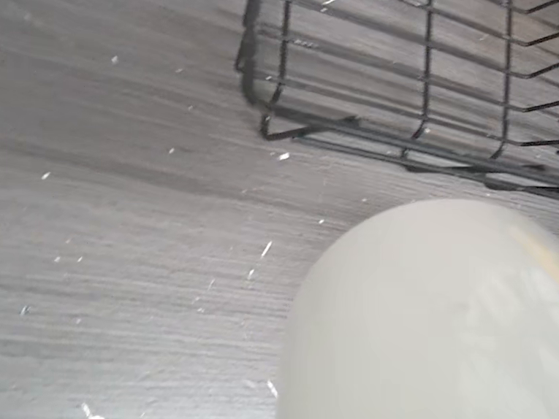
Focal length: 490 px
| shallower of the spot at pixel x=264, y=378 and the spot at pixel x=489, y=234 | The spot at pixel x=489, y=234. |
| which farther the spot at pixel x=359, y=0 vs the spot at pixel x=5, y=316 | The spot at pixel x=359, y=0. |
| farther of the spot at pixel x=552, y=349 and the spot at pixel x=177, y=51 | The spot at pixel x=177, y=51. |
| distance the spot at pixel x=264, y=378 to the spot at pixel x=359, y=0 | 252 mm. |
